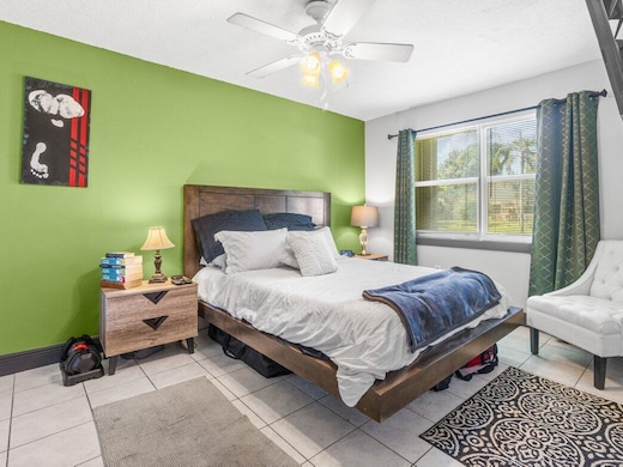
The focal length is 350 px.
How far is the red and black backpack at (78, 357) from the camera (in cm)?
247.9
